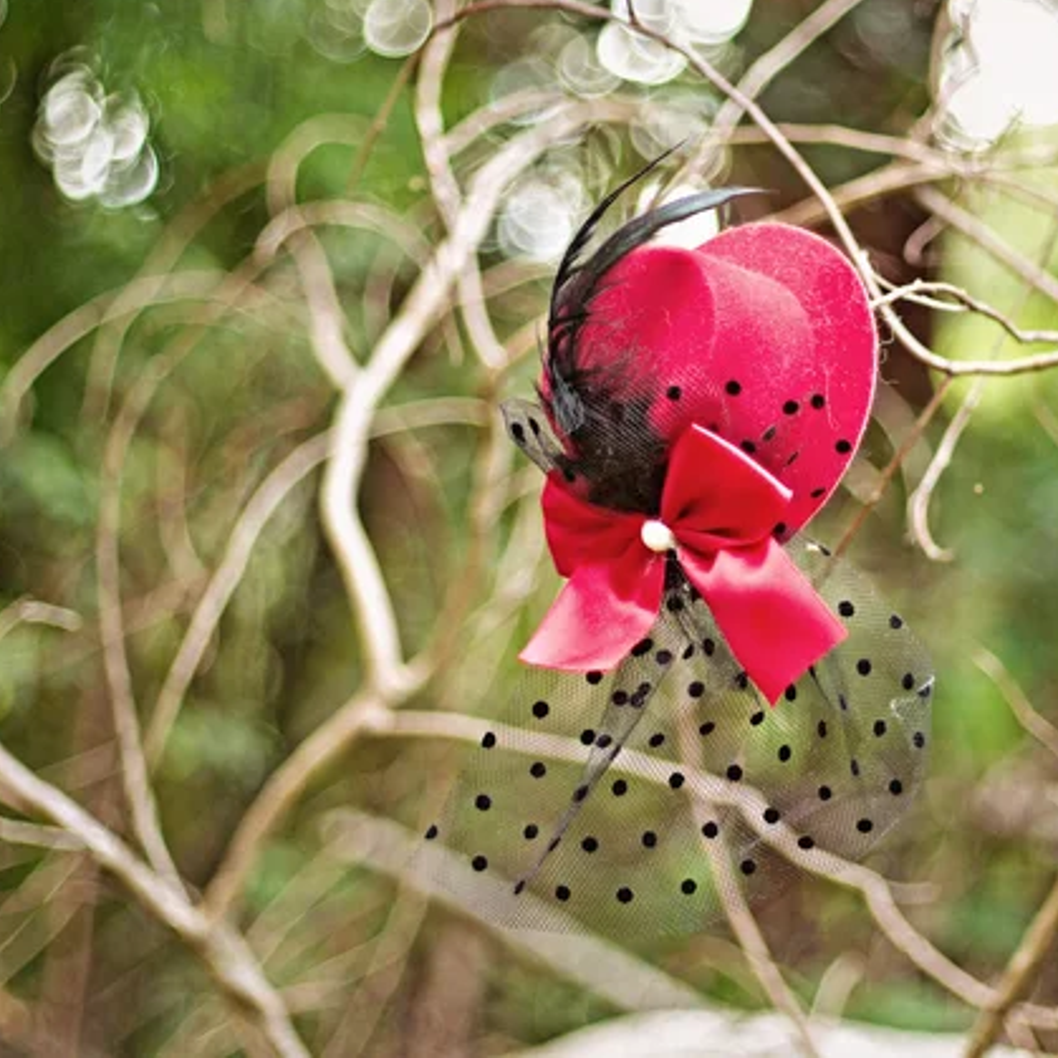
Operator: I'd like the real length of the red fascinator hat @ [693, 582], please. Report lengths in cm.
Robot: Approximately 26.3 centimetres.
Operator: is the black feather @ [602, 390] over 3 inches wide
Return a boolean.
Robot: False
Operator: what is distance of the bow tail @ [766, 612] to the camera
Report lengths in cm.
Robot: Approximately 78.6 centimetres.
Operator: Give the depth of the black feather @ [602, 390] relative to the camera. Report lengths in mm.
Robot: Approximately 813 millimetres.
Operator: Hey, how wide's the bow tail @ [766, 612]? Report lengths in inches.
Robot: Approximately 1.4 inches.
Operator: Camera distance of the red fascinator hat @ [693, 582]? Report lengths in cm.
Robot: Approximately 79.7 centimetres.
